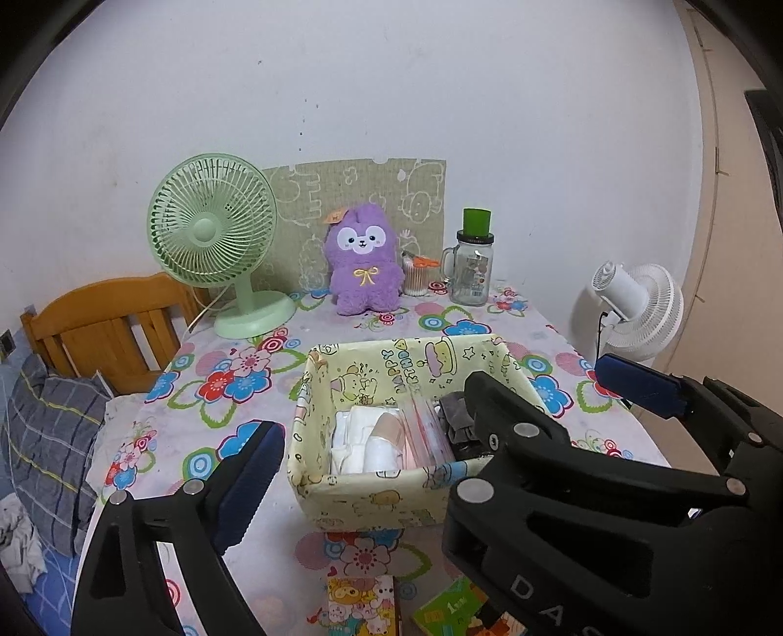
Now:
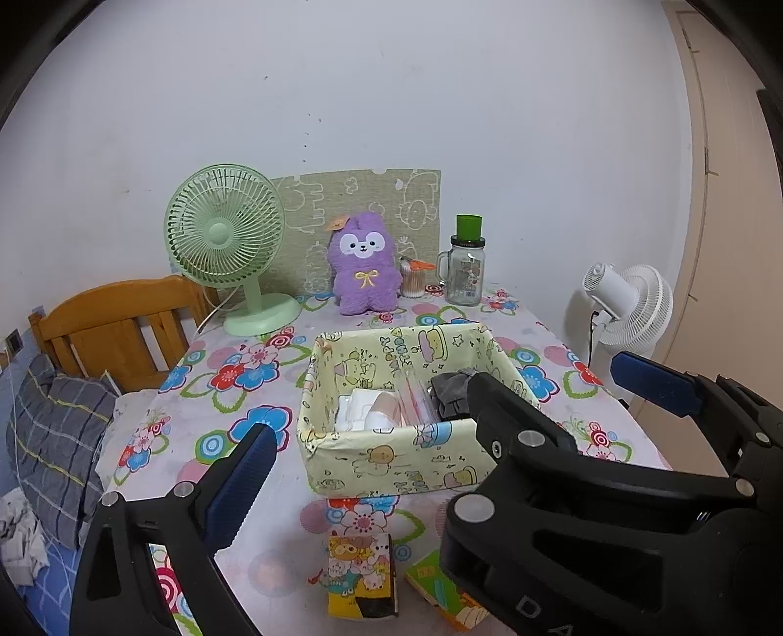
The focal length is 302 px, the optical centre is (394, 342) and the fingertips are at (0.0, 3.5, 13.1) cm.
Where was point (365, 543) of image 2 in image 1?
[367, 585]
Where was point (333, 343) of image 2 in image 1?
[328, 356]
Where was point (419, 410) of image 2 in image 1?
[426, 436]
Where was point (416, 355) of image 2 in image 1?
[422, 369]
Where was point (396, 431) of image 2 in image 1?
[403, 475]
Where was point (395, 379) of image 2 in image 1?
[398, 395]
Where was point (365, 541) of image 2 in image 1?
[367, 583]
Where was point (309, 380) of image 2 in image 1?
[302, 406]
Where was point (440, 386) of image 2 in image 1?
[450, 408]
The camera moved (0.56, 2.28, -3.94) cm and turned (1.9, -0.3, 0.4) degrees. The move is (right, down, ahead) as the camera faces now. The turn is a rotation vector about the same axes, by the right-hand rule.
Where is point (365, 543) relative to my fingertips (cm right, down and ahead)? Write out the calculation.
In image 1: (367, 585)
Lens distortion: too large to triangulate
Depth ≈ 19.8 cm
Right of the camera ≈ -2.3 cm
Down from the camera ≈ 15.8 cm
Offset = (right, down, depth) - fingertips = (-2.3, 15.8, 19.8) - (0.0, 3.5, 13.1) = (-2.3, 12.3, 6.7) cm
If I closed now, would that point be between the fingertips? no
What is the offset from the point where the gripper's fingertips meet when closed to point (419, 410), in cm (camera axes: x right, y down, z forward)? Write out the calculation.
In image 1: (426, 436)
Lens distortion: small
Corrected for the turn = (426, 436) rotated by (-1.9, 0.3, -0.4) degrees = (429, 447)
Parallax in y = 447 - 410 = 37 px
Pixels from centre = 447 - 342 = 105 px
Depth = (focal length · move down - pixels from centre · move ahead) / parallax = (302 · 2.28 - 105 · (-3.94)) / 37 = (688.56 - (-413.7)) / 37 = 1102.26 / 37 = 29.8 cm
Right of the camera ≈ 2.5 cm
Down from the camera ≈ 6.9 cm
Offset = (right, down, depth) - fingertips = (2.5, 6.9, 29.8) - (0.0, 3.5, 13.1) = (2.5, 3.4, 16.7) cm
If I closed now, would that point be between the fingertips? no
